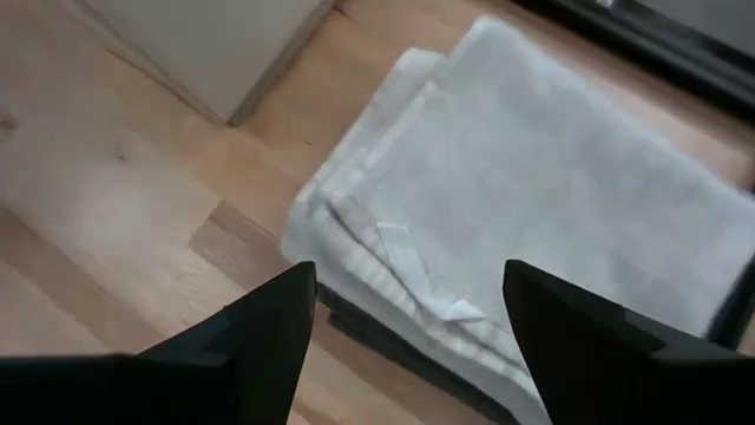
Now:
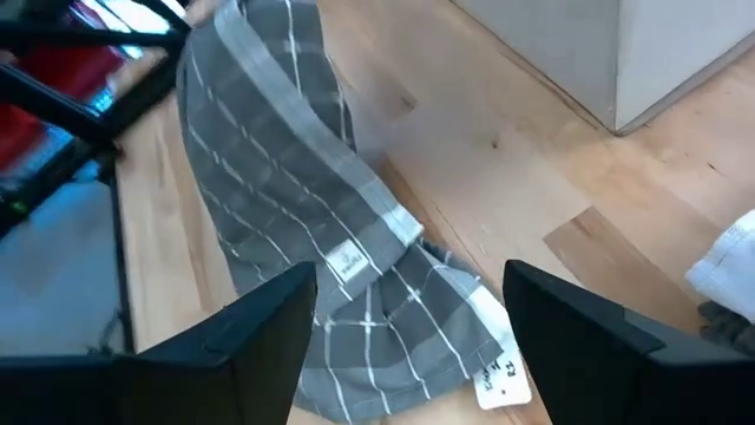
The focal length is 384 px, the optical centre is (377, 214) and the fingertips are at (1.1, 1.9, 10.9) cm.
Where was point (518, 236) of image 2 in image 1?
[165, 248]
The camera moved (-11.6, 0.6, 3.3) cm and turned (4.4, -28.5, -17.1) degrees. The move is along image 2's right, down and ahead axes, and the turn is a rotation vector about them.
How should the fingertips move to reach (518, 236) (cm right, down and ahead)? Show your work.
In image 1: (165, 248)
Lens distortion: small
Corrected for the turn = (165, 248) rotated by (-4.4, 28.5, 17.1) degrees = (367, 242)
Parallax in x = 367 − 518 = -151 px
Pixels from centre = 367 − 377 = -10 px
Depth = (focal length × move right − pixels from centre × move ahead) ÷ parallax = (384 × (-11.6) − (-10) × 3.3) ÷ (-151) = (-4454.4 − (-33)) ÷ (-151) = -4421.4 ÷ (-151) = 29.3 cm
Right of the camera = (x − centre x) × depth ÷ focal length = (518 − 377) × 29.3 ÷ 384 = 10.8 cm
Down from the camera = (y − centre y) × depth ÷ focal length = (236 − 214) × 29.3 ÷ 384 = 1.7 cm
Offset = (right, down, depth) − fingertips = (10.8, 1.7, 29.3) − (1.1, 1.9, 10.9) = (9.7, -0.2, 18.4) cm
Between the fingers? no
